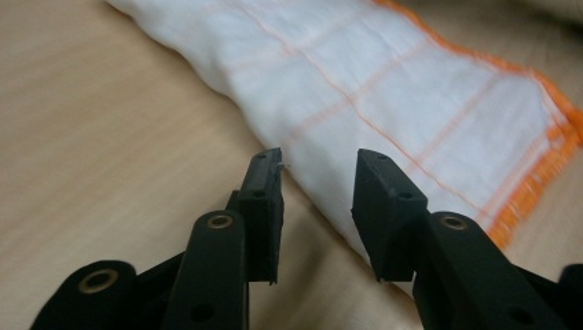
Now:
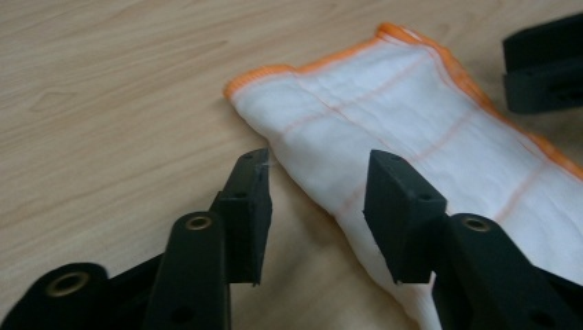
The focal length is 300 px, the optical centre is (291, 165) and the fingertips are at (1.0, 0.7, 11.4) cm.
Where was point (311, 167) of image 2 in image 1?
[158, 21]
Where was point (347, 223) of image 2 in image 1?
[189, 54]
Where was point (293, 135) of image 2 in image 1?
[147, 5]
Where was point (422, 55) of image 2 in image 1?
out of view
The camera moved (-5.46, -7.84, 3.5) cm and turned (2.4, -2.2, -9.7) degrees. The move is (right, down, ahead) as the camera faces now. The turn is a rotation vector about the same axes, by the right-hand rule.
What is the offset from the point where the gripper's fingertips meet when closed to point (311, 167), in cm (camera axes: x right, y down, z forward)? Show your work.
In image 1: (158, 21)
Lens distortion: small
Corrected for the turn = (158, 21) rotated by (-2.4, 2.2, 9.7) degrees = (198, 20)
Disparity in y = 20 - 167 = -147 px
Pixels from centre = 20 - 165 = -145 px
Depth = (focal length × move down - pixels from centre × move ahead) / disparity = (300 × (-7.84) - (-145) × 3.5) / (-147) = (-2352 - (-507.5)) / (-147) = -1844.5 / (-147) = 12.5 cm
Right of the camera = (x - centre x) × depth / focal length = (311 - 291) × 12.5 / 300 = 0.8 cm
Down from the camera = (y - centre y) × depth / focal length = (167 - 165) × 12.5 / 300 = 0.1 cm
Offset = (right, down, depth) - fingertips = (0.8, 0.1, 12.5) - (1.0, 0.7, 11.4) = (-0.2, -0.6, 1.1) cm
Between the fingers? maybe
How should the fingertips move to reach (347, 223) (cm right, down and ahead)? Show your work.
In image 1: (189, 54)
Lens distortion: small
Corrected for the turn = (189, 54) rotated by (-2.4, 2.2, 9.7) degrees = (222, 55)
Disparity in y = 55 - 223 = -168 px
Pixels from centre = 55 - 165 = -110 px
Depth = (focal length × move down - pixels from centre × move ahead) / disparity = (300 × (-7.84) - (-110) × 3.5) / (-168) = (-2352 - (-385)) / (-168) = -1967 / (-168) = 11.7 cm
Right of the camera = (x - centre x) × depth / focal length = (347 - 291) × 11.7 / 300 = 2.2 cm
Down from the camera = (y - centre y) × depth / focal length = (223 - 165) × 11.7 / 300 = 2.3 cm
Offset = (right, down, depth) - fingertips = (2.2, 2.3, 11.7) - (1.0, 0.7, 11.4) = (1.2, 1.6, 0.3) cm
Between the fingers? maybe
